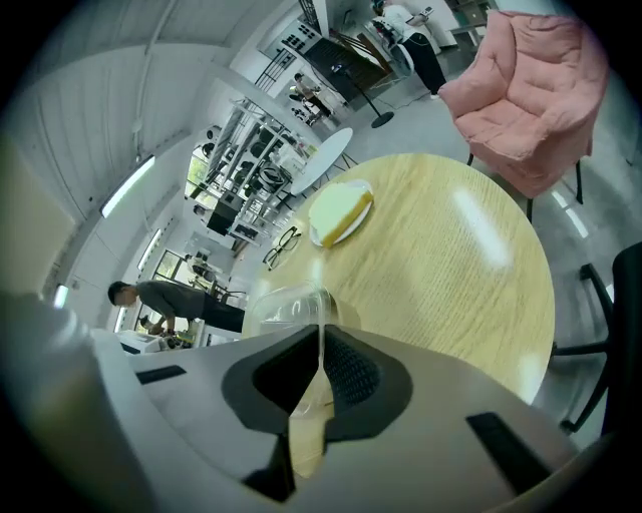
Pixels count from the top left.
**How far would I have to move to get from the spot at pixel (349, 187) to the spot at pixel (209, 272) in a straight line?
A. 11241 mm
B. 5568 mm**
B

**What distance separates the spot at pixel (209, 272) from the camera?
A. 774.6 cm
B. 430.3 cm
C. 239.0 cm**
B

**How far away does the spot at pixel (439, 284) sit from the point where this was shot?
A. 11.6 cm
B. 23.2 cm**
A

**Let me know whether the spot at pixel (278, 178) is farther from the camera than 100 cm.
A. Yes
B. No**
A

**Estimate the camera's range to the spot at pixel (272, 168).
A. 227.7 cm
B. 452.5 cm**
A

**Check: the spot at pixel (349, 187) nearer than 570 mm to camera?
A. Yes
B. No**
A

